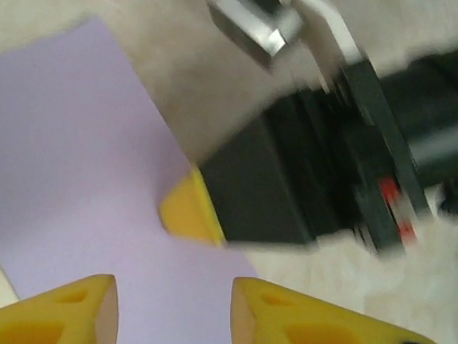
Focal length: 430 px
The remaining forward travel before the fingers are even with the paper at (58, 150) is 11.1 centimetres.
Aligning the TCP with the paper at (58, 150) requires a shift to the left.
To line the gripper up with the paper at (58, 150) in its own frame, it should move 5.5 centimetres to the left and 2.2 centimetres down.
